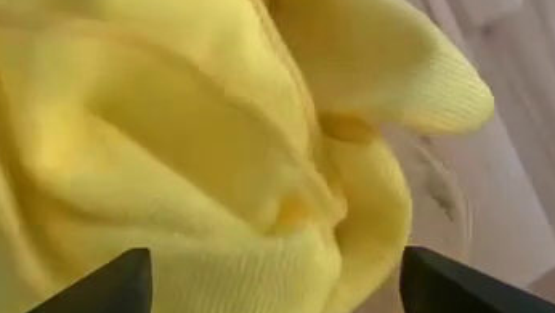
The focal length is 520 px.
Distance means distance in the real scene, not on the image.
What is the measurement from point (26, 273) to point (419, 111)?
0.427 ft

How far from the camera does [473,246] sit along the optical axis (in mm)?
299

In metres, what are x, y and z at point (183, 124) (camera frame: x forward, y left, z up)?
(0.153, 0.028, 0.009)

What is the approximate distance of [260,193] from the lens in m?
0.155

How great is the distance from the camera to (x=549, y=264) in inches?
12.25

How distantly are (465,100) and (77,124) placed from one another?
119 millimetres

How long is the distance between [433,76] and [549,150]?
0.178 meters

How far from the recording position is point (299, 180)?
15.7cm

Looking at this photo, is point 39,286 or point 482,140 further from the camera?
point 482,140

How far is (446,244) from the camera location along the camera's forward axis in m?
0.296

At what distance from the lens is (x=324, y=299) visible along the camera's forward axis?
160 mm

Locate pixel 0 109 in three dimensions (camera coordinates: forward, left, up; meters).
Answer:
(0.143, 0.079, 0.013)

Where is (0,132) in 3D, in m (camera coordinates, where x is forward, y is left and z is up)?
(0.143, 0.079, 0.007)

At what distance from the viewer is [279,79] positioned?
0.161m

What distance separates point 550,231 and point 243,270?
0.772 ft

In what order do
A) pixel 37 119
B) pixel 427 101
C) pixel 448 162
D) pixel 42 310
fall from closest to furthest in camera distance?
pixel 42 310
pixel 37 119
pixel 427 101
pixel 448 162

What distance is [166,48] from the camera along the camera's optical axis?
0.148 meters

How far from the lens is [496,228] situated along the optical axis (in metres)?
0.303

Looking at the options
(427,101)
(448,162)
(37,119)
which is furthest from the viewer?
(448,162)

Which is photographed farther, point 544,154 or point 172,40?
point 544,154

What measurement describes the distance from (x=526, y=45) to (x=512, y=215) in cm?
9.6

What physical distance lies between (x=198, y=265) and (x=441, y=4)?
0.720 feet

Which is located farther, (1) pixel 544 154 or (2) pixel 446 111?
(1) pixel 544 154
